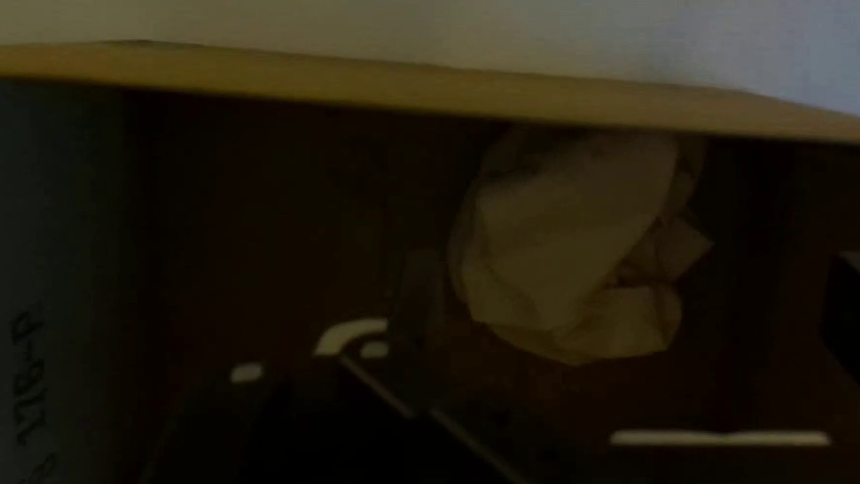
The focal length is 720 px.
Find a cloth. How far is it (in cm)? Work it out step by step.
Location: (578, 242)
Endpoints: (451, 241), (704, 252)
Size in the image = √((704 − 451)² + (252 − 241)²) = 253 px
Actual size ≈ 19.2 cm
Depth = focal length × actual size ÷ size in the image = 720 × 19.2 ÷ 253 = 54.6 cm
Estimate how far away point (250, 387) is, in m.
0.103
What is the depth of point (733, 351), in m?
0.563
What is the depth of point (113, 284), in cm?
47.4
